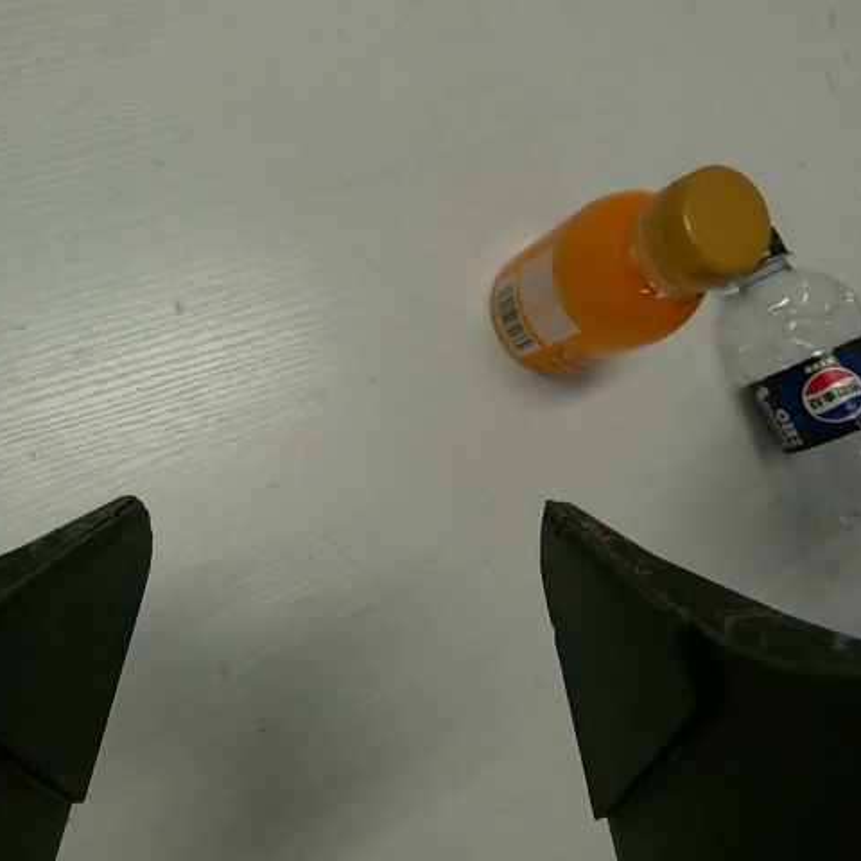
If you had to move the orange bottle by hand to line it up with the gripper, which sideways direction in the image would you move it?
left
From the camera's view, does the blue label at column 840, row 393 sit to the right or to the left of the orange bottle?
right
